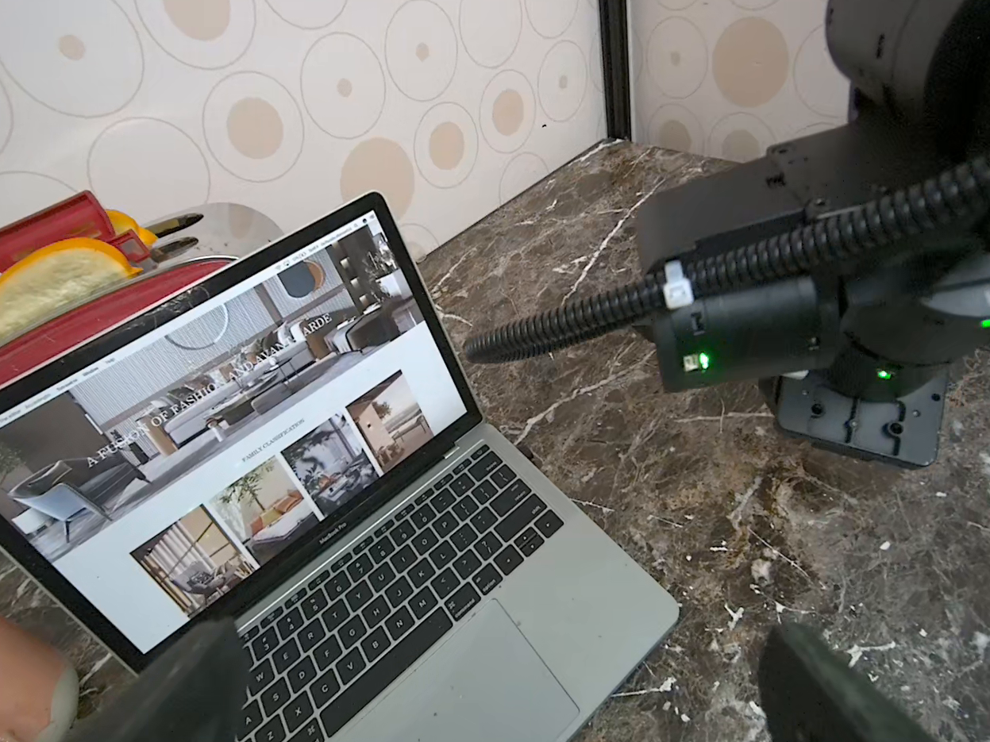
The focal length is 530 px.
What is the distance that the fingertips are from the silver-grey laptop? 12.9 in
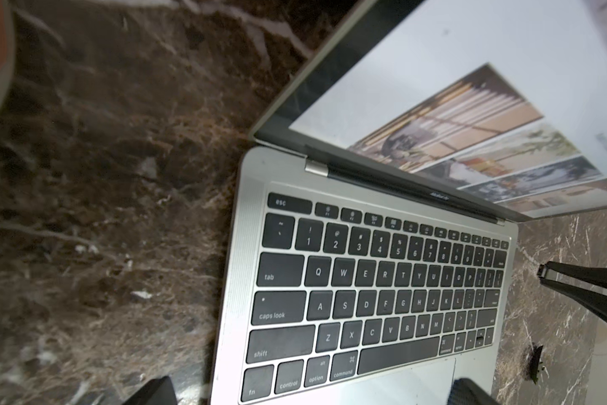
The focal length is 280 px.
What is the distance that the fingertips are from the laptop? 4.5 in
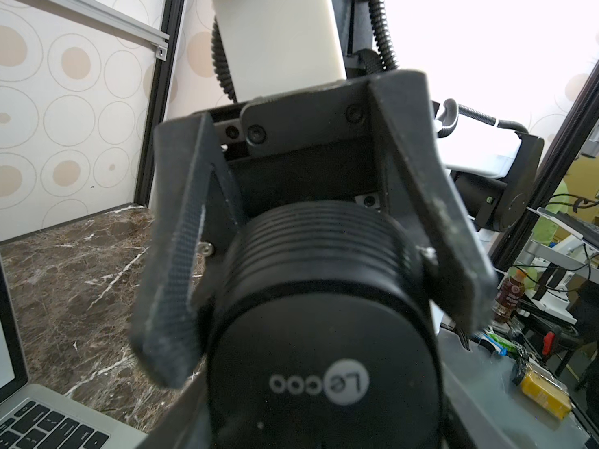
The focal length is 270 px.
What is the distance that the fingertips are from the silver-grey laptop? 16.8 in
